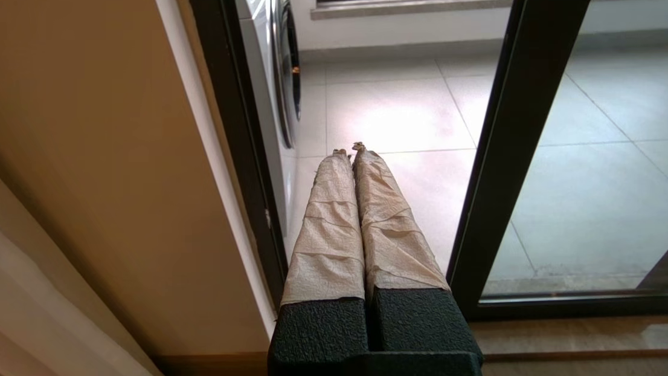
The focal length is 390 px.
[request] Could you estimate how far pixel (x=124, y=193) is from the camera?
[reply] 57.3 cm
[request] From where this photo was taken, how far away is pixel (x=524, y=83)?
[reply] 58.8 cm
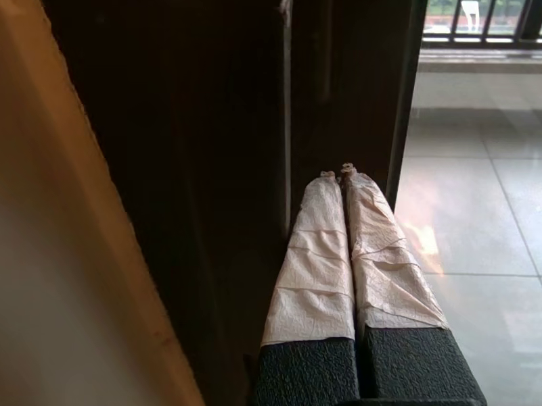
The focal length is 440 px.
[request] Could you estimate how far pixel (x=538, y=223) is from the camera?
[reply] 148.2 cm
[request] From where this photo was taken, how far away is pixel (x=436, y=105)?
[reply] 187.2 cm
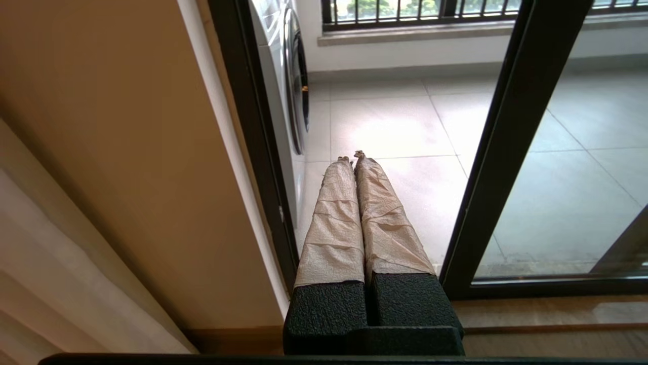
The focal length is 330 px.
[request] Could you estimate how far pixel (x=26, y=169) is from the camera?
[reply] 46.5 cm
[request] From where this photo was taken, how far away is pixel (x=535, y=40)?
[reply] 50.0 cm
